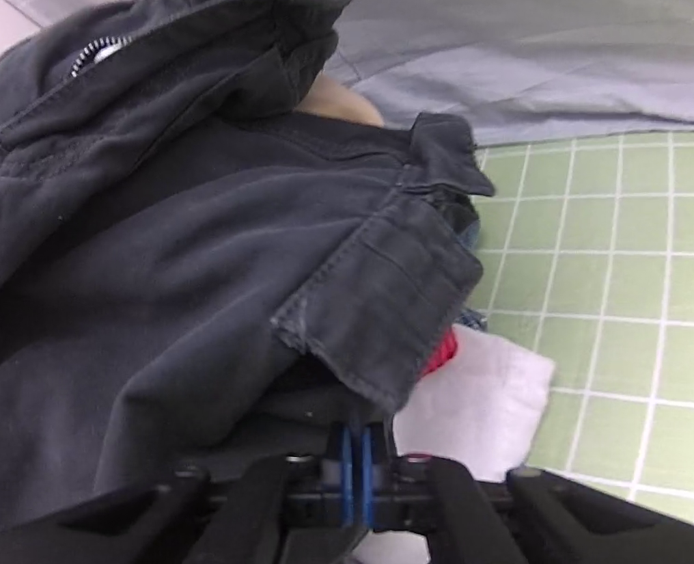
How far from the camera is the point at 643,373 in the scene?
0.24 m

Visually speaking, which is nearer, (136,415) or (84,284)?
(136,415)

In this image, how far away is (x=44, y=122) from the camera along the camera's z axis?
158mm

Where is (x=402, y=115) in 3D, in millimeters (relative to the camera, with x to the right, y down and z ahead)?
(49, -150, 439)

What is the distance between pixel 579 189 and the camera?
32.8cm

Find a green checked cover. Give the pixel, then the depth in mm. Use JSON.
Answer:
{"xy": [692, 314], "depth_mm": 240}

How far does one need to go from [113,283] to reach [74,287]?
17 millimetres

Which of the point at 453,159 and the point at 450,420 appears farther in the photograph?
the point at 450,420

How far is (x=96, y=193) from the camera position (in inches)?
6.72

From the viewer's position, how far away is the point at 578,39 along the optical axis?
29.9 cm

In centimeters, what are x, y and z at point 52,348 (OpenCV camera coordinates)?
(-11.0, 2.3, 16.7)

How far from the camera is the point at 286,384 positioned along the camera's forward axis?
0.16m

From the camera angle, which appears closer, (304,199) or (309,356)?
(309,356)

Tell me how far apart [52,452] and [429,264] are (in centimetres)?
14.6

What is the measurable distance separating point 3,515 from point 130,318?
0.291 feet

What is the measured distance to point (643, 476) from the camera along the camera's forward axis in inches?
8.51

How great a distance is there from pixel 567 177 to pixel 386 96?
0.18 meters

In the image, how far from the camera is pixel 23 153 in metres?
0.15

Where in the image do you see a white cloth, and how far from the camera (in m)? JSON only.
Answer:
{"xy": [480, 403], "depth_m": 0.261}
